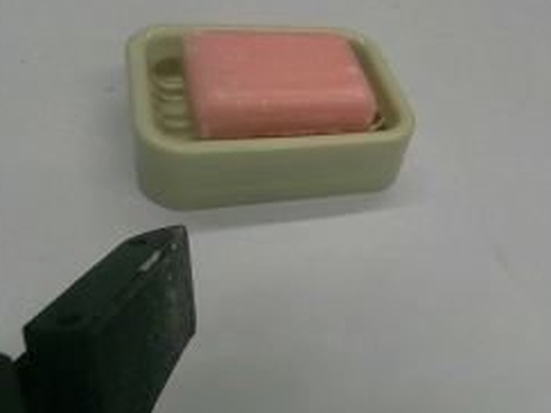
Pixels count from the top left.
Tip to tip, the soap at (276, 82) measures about 7.6 cm.
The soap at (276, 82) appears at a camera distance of 20.0 cm.
